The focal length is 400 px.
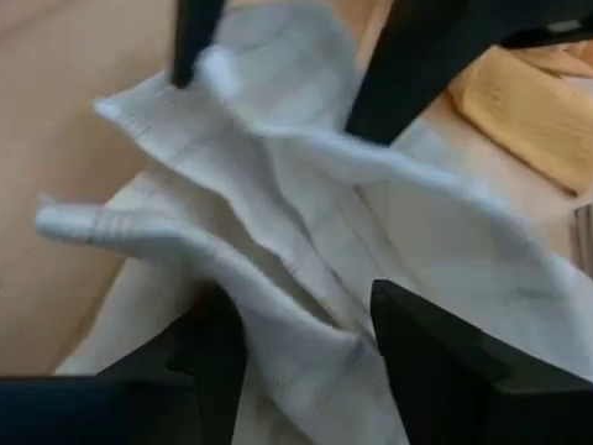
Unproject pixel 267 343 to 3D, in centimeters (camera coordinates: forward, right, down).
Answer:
(10.9, -0.8, 3.3)

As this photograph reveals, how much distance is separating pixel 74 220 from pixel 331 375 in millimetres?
82

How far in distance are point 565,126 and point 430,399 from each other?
268 millimetres

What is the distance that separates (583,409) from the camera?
4.5 cm

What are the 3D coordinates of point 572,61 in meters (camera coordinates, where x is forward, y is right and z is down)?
(0.305, 0.203, -0.119)

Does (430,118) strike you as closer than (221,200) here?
No

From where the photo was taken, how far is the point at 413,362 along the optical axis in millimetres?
82

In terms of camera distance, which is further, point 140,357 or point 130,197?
point 130,197

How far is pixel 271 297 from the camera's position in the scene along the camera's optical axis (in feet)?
0.34

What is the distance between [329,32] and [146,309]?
118 millimetres

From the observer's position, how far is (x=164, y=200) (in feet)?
0.39

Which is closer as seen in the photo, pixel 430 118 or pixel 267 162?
pixel 267 162

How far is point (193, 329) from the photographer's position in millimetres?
71

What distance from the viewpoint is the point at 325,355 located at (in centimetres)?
11.4

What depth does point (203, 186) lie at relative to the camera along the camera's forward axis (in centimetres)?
12.1

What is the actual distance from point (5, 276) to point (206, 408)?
0.07 m

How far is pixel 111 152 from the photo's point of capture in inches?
4.95

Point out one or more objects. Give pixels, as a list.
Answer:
- towel [303, 308]
